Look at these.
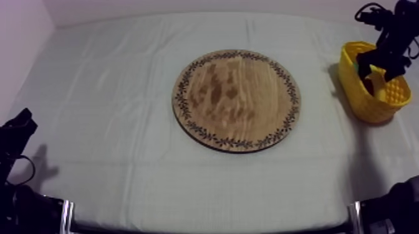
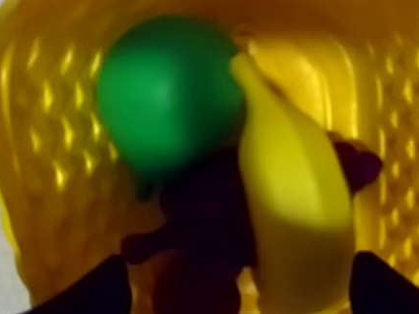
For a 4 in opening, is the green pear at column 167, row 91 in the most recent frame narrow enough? yes
